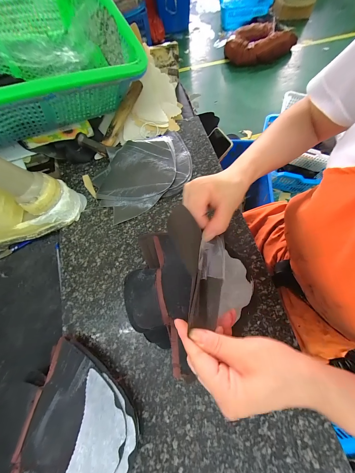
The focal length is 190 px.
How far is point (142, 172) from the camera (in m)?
0.371
